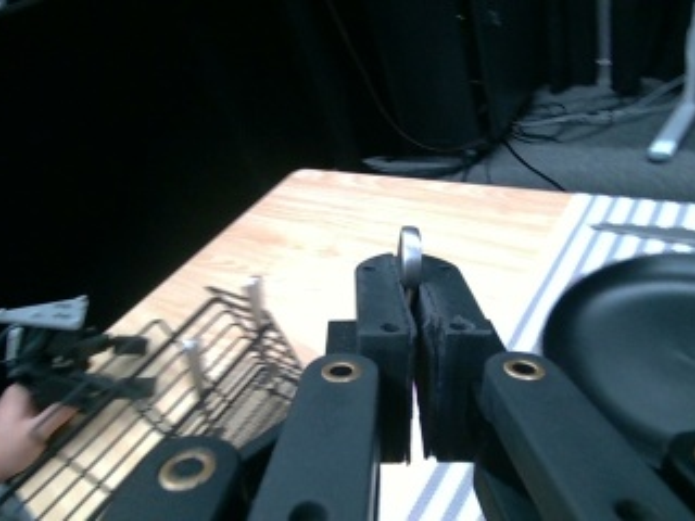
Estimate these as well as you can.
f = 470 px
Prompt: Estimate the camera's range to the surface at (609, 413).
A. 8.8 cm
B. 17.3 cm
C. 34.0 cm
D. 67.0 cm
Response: C

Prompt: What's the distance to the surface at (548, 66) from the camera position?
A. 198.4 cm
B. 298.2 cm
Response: A

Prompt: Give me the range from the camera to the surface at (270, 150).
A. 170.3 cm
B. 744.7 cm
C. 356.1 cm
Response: A

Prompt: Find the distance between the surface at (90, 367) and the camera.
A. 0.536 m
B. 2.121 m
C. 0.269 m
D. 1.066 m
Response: A

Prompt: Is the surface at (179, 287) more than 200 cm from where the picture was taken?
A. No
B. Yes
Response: A

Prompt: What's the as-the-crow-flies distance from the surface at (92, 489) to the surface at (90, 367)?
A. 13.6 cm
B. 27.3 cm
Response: A

